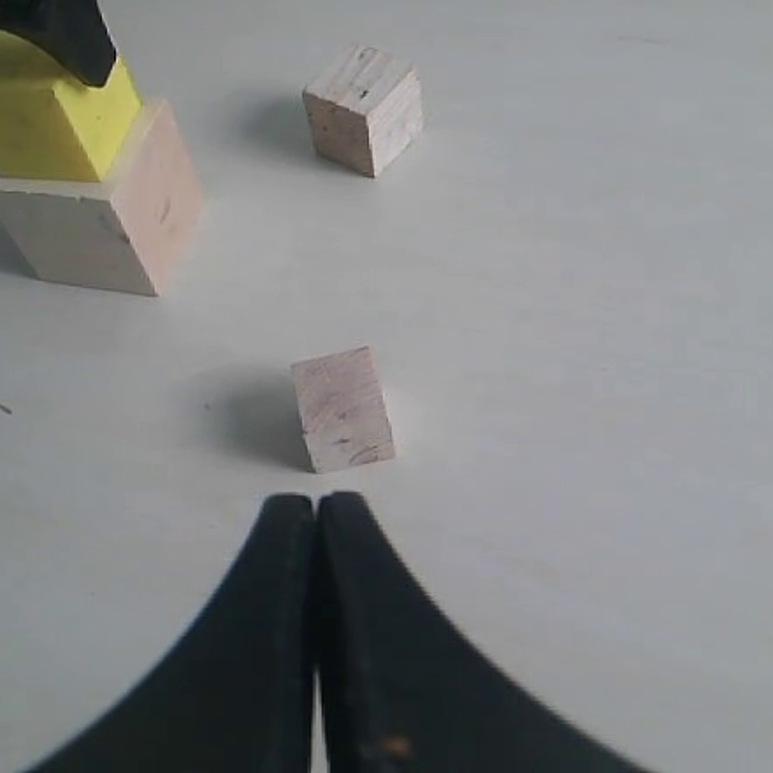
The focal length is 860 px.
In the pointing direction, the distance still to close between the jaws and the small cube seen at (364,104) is 15.8 inches.
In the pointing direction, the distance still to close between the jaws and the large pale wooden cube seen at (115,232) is 13.6 inches.
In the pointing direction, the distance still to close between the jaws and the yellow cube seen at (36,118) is 12.8 inches.
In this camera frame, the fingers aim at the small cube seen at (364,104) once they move up.
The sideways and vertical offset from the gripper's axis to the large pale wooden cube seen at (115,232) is 3.8 inches to the left and 1.7 inches down.
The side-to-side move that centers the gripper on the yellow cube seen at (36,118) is 5.0 inches to the left.
